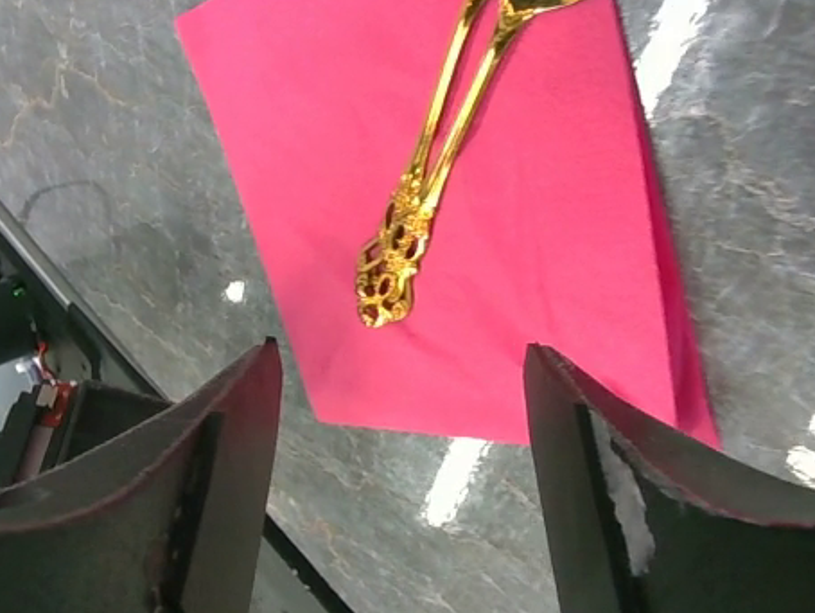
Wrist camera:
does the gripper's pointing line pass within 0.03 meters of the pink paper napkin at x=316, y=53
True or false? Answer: False.
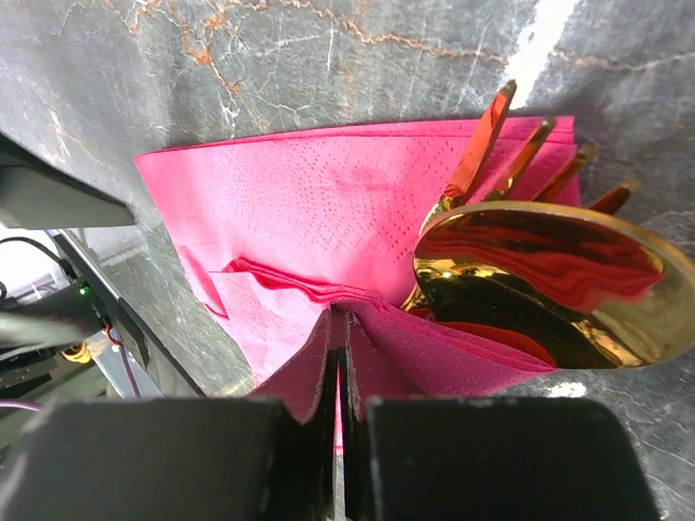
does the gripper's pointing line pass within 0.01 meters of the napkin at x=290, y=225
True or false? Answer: False.
